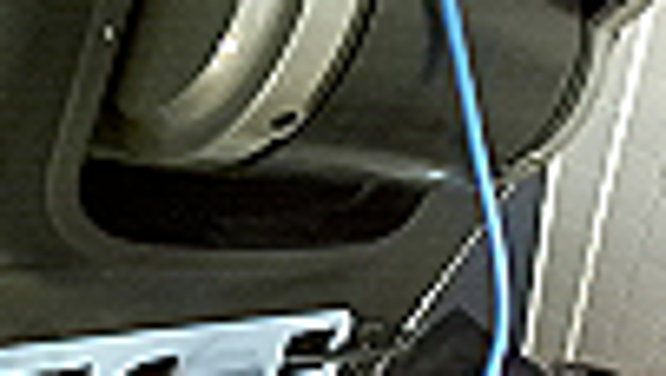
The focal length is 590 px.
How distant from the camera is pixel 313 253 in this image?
274mm

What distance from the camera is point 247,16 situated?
140mm

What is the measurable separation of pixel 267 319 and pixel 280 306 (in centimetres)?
1.2

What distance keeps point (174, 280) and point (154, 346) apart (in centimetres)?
3.1

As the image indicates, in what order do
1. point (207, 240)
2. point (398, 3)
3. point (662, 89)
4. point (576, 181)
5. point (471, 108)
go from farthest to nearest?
point (576, 181), point (662, 89), point (207, 240), point (471, 108), point (398, 3)

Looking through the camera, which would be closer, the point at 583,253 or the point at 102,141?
the point at 102,141

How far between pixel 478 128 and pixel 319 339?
0.195 metres

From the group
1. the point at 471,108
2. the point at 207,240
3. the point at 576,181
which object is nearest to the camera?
the point at 471,108

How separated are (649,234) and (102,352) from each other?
47.88 inches

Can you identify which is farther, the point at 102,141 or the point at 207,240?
the point at 207,240

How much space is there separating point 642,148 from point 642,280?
30.2 cm

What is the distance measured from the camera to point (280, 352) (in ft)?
1.033

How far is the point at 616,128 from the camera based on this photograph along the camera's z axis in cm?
117.8

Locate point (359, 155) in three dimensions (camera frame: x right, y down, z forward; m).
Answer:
(0.008, -0.010, 0.188)

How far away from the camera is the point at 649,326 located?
134.6cm

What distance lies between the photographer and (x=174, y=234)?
225 millimetres

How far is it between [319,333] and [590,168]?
1056 millimetres

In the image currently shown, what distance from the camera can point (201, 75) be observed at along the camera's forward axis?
0.487 feet

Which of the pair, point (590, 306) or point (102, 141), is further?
point (590, 306)

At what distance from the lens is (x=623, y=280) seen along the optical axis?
1332 mm

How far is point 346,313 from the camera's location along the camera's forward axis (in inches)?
13.79

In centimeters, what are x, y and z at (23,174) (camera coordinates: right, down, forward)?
(-9.9, -0.4, 17.7)

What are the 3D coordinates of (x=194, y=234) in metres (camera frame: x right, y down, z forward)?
(-0.056, 0.019, 0.233)
